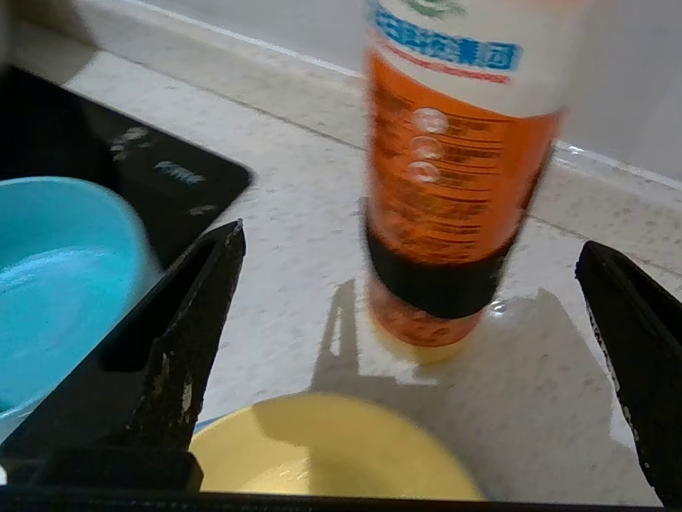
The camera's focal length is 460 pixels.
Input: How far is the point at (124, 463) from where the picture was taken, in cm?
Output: 6.5 cm
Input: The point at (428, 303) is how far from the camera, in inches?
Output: 6.5 in
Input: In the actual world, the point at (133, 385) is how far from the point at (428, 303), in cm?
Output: 11.0 cm
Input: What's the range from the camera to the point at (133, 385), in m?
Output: 0.078 m
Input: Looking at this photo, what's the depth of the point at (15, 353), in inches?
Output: 8.4 in
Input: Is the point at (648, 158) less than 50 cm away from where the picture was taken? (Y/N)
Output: Y
